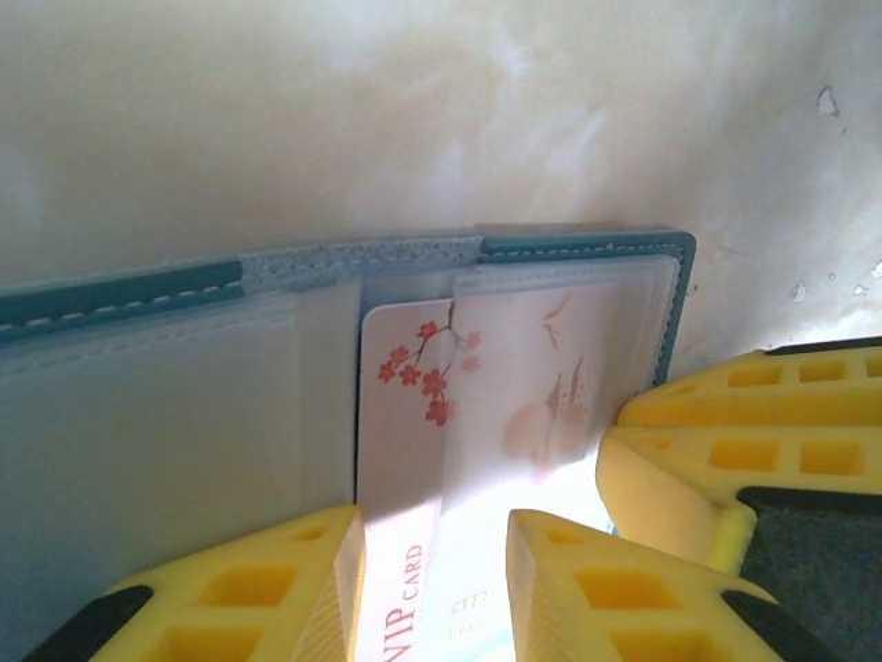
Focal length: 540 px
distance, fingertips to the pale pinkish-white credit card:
2.1 centimeters
